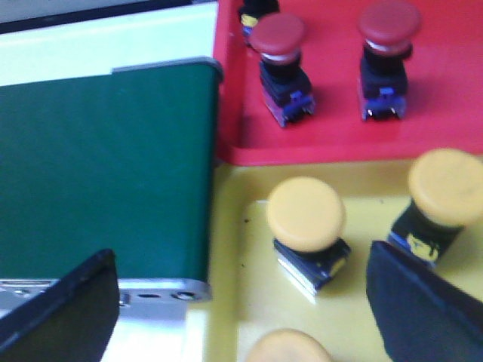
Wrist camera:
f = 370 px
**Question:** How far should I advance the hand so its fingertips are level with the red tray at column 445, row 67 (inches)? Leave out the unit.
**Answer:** 8.6

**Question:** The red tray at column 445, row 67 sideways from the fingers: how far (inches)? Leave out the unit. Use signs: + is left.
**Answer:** -6.4

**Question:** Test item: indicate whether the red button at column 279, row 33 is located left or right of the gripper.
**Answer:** right

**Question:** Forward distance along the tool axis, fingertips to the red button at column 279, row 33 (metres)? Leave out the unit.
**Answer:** 0.166

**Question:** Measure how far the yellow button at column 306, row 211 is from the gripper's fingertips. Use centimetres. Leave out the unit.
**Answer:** 6.9

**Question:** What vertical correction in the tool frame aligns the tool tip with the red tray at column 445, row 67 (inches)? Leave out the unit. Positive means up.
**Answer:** 1.7

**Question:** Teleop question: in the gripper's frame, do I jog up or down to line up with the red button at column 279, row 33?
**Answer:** up

